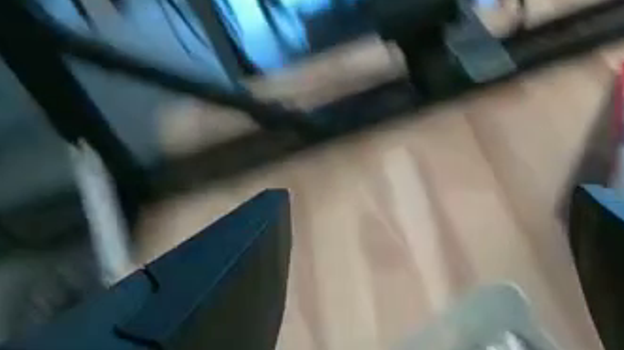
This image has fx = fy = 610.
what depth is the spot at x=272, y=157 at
About 0.699 m
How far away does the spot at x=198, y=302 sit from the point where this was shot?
About 0.069 m
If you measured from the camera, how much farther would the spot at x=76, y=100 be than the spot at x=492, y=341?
About 0.189 m
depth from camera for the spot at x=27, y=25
About 0.568 m
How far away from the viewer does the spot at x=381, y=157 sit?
About 0.640 m
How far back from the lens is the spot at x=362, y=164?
About 0.644 m
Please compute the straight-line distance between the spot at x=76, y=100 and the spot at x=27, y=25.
About 0.087 m
